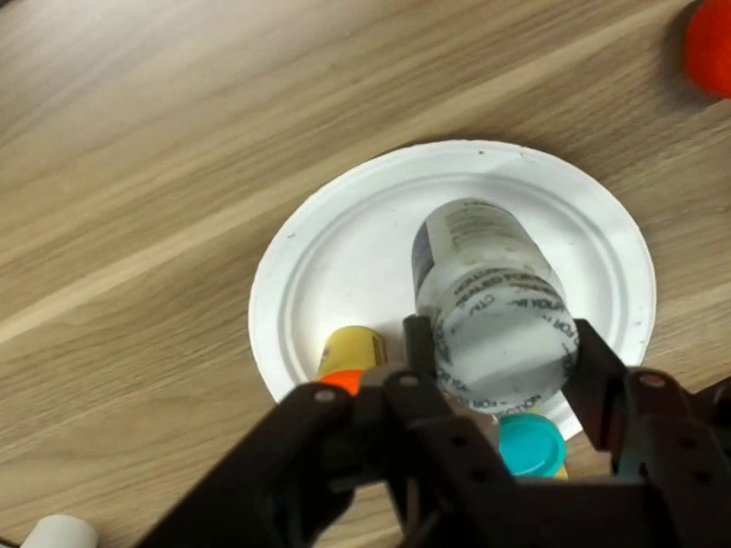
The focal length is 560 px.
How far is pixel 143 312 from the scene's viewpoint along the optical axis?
1.068 ft

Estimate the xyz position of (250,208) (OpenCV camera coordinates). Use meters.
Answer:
(-0.059, -0.033, 0.290)

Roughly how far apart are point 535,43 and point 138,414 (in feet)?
1.041

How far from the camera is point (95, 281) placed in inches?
12.47

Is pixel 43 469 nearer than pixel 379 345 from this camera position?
No

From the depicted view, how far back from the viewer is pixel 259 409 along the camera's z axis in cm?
36.1

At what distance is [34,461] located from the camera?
39.2 centimetres

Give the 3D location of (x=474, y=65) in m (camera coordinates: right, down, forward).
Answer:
(0.049, -0.094, 0.250)

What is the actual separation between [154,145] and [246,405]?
0.170 metres

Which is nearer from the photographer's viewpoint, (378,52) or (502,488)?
(502,488)

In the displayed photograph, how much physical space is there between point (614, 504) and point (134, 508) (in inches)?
16.09

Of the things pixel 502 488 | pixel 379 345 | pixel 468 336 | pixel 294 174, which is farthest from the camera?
pixel 379 345

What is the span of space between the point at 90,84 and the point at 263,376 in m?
0.170

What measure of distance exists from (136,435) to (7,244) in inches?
5.73

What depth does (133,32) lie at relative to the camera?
9.86 inches

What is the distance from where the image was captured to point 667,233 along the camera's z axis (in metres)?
0.287

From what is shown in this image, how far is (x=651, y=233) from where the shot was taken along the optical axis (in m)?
0.288

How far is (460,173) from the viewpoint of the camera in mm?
257

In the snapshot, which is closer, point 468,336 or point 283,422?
point 283,422

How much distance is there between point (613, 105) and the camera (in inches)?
10.06

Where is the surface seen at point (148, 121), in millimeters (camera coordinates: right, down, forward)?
(-102, -72, 270)

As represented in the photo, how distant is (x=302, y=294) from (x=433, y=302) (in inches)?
5.91

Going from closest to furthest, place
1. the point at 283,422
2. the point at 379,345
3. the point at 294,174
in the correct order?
the point at 283,422
the point at 294,174
the point at 379,345
